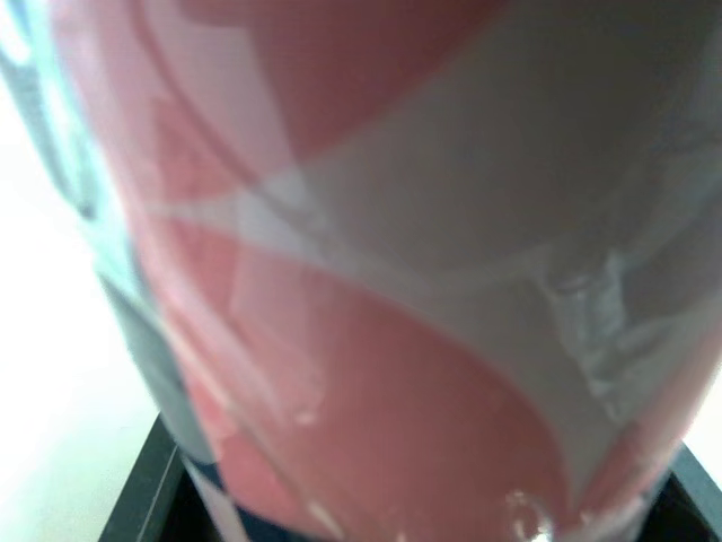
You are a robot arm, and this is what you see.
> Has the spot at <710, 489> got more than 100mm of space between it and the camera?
No
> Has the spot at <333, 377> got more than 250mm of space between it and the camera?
No
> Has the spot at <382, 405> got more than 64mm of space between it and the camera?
Yes
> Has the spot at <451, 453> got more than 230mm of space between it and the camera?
No
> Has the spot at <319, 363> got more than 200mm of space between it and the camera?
No
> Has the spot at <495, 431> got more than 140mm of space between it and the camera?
No
